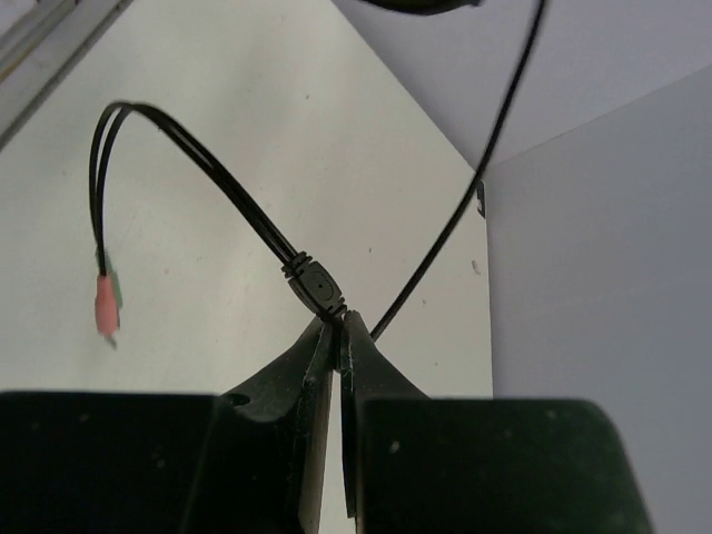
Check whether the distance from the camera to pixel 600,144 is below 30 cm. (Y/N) N
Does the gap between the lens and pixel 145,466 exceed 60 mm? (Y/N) N
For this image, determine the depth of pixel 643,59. The depth is 75.9 cm.
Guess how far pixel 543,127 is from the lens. It's 89.8 cm away.
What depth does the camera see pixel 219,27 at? The depth is 49.4 cm.
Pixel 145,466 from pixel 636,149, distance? Just about 93.5 cm.
